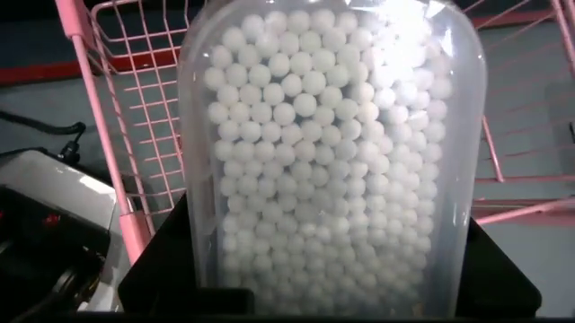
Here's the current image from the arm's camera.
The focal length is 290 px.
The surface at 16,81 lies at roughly 81.5 centimeters from the camera.
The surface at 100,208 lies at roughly 69.3 centimeters from the camera.
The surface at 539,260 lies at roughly 119.7 centimeters from the camera.
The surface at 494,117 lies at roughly 121.3 centimeters from the camera.
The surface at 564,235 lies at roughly 122.6 centimeters from the camera.
